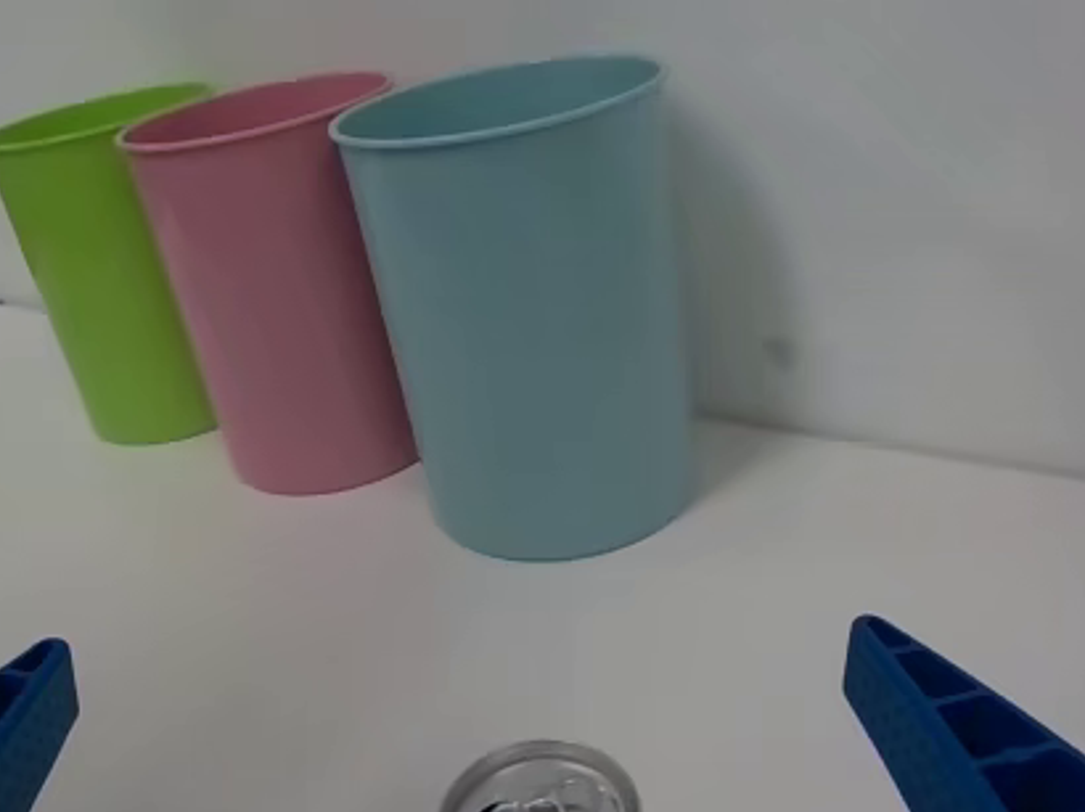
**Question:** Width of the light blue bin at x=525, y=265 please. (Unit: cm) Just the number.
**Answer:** 14.0

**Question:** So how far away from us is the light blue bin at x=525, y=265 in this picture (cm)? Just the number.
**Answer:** 45.5

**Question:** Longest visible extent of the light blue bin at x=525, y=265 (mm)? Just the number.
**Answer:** 264

